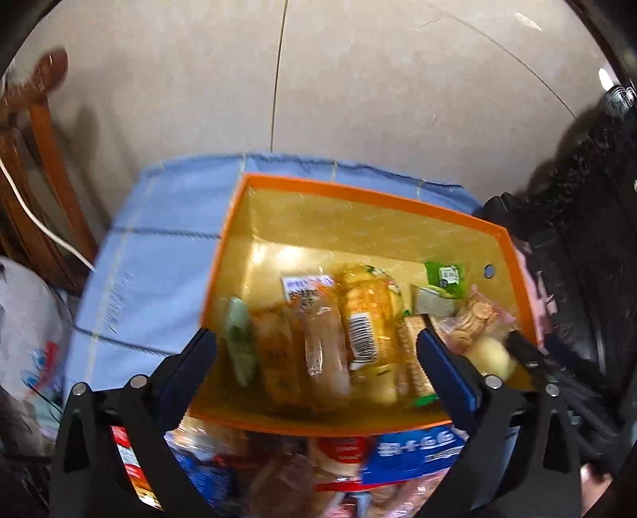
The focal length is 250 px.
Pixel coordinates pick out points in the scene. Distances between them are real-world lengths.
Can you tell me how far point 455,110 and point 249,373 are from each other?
1.399 feet

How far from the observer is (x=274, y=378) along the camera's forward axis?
18.4 centimetres

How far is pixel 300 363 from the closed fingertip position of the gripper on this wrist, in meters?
0.083

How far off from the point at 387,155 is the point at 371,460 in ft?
1.314

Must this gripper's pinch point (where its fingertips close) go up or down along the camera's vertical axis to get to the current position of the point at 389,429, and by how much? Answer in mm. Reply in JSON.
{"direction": "down", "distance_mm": 74}

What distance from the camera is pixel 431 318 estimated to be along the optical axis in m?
0.250

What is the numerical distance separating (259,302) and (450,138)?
0.371 metres

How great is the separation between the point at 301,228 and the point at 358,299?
4.42 inches

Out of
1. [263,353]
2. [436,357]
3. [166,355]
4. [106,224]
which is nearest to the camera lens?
[436,357]

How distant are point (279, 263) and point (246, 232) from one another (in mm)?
65

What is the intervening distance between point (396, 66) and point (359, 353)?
33.6 centimetres

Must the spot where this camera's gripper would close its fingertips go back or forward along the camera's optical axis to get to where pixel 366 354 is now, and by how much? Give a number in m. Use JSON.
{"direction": "forward", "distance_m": 0.067}

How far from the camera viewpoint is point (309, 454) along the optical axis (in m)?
0.162

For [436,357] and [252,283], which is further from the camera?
[252,283]

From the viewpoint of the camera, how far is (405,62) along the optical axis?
21.7cm

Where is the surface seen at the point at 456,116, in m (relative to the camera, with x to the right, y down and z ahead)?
(0.210, -0.218, 0.273)

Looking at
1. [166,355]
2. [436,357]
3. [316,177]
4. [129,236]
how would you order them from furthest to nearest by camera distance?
[316,177], [129,236], [166,355], [436,357]

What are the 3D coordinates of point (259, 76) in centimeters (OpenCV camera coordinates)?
(-7.4, -24.4, 24.7)

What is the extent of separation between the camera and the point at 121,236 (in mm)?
284

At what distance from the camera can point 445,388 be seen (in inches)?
2.90

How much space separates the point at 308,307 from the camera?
22.5 cm

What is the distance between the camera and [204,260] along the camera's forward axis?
11.51 inches

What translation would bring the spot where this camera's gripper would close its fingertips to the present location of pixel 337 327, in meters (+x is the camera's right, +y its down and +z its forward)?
(0.020, 0.023, 0.084)

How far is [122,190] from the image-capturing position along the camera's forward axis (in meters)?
0.402

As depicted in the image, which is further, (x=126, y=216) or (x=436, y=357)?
(x=126, y=216)

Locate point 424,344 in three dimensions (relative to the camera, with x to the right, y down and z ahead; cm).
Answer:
(4.8, 3.6, 9.6)
